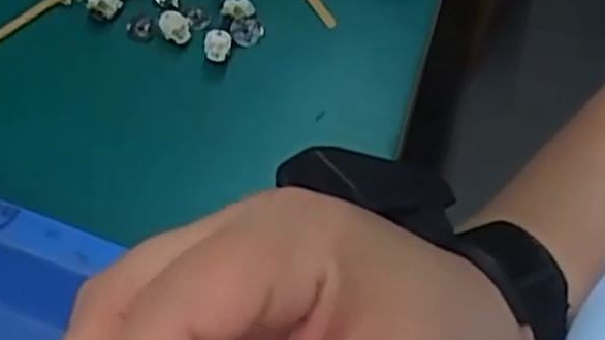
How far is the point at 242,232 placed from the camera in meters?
0.184

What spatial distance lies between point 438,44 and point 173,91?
0.933 metres

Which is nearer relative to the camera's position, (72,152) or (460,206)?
(72,152)

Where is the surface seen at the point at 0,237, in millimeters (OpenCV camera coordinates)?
(-111, 25, 303)

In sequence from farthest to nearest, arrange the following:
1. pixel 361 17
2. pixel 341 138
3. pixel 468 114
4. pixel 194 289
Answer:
pixel 468 114 > pixel 361 17 > pixel 341 138 > pixel 194 289

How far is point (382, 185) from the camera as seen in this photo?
26.3cm

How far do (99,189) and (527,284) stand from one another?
0.239 m

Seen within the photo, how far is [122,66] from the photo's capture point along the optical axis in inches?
15.89

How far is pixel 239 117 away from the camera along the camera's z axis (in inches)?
15.74

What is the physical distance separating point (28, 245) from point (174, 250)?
0.135 meters

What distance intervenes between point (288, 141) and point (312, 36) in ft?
0.201

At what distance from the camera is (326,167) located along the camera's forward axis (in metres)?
0.246

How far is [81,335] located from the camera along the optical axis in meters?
0.183

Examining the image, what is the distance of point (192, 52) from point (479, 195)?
3.570 feet

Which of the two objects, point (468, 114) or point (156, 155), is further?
point (468, 114)

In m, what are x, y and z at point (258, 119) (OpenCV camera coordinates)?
(-0.021, -0.025, 0.398)

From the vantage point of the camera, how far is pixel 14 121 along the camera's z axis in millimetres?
395

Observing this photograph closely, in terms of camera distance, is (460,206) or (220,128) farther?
(460,206)

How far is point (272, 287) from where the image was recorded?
0.176 meters

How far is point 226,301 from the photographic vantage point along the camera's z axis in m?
0.172

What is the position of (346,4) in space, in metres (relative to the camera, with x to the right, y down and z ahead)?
(0.023, -0.088, 0.433)

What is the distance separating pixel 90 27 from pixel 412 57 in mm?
162

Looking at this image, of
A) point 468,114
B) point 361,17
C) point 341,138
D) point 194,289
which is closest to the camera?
point 194,289
